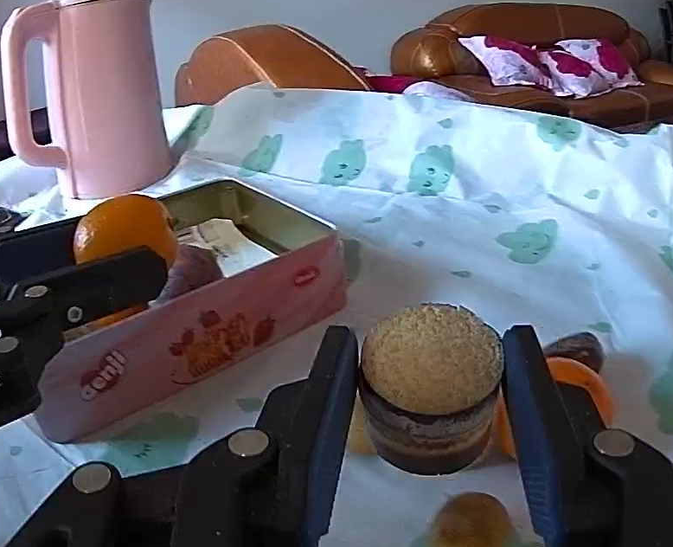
How far is point x=261, y=198 from me, looking through this camera, in millimeters? Tell me briefly.
Answer: The camera is 376 mm from point x=261, y=198.
How far is point x=439, y=296 from me, looking through this camera, in millimeters? Tell me briefly.
Answer: The camera is 323 mm from point x=439, y=296.
How far is point x=283, y=473 from me, looking through this camera, in millimeters? Tell me briefly.
Answer: The camera is 82 mm from point x=283, y=473.
How far is point x=557, y=14 from me, looking through this camera, in millimeters? Tell me briefly.
Answer: The camera is 2844 mm from point x=557, y=14.
